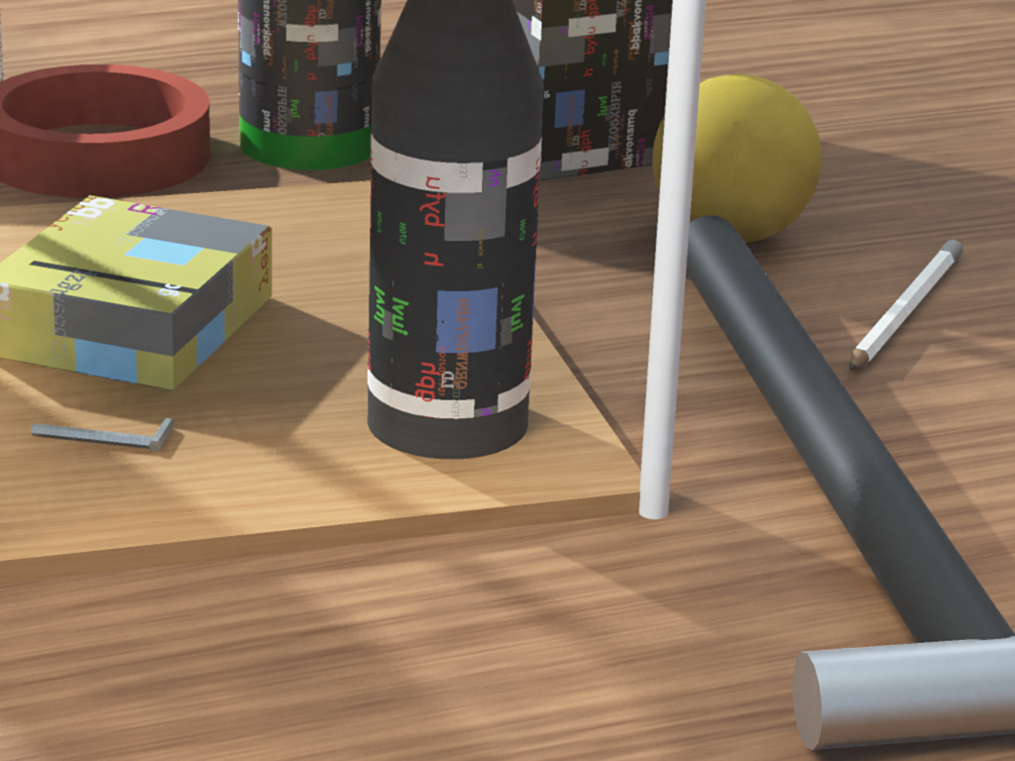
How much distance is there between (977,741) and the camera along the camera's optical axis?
714 millimetres

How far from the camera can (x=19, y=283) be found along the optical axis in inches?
34.54

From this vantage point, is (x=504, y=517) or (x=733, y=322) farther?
(x=733, y=322)

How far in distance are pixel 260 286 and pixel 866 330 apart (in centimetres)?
22.5

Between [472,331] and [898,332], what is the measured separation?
21.0cm

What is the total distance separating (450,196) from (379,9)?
29.9cm

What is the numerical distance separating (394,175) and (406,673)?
162 millimetres

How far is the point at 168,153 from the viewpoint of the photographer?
105.2 cm

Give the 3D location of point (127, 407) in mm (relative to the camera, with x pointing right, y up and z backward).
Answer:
(-127, -9, -861)

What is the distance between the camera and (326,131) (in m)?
1.076

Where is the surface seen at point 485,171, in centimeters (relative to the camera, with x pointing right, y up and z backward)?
(-0.7, 6.4, -79.4)

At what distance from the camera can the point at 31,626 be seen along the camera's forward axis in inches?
29.50

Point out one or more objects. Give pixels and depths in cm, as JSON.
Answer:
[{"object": "pencil", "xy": [905, 304], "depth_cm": 96.2}, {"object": "hex key", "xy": [105, 435], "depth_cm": 83.5}]

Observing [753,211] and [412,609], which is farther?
[753,211]

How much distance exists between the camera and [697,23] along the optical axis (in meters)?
0.750

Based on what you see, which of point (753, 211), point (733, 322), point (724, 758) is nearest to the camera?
point (724, 758)

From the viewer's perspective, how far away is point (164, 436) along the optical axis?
2.745 ft

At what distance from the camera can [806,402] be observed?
84.9 centimetres
